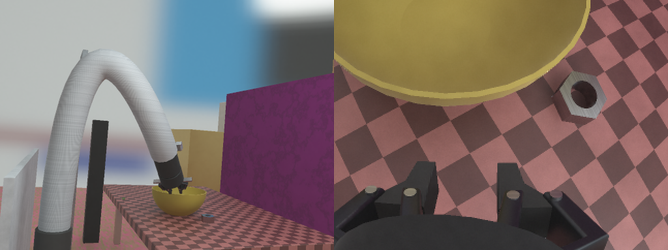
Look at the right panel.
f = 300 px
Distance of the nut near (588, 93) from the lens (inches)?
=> 10.0
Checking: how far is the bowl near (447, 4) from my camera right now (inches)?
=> 10.0
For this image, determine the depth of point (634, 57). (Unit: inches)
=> 11.3
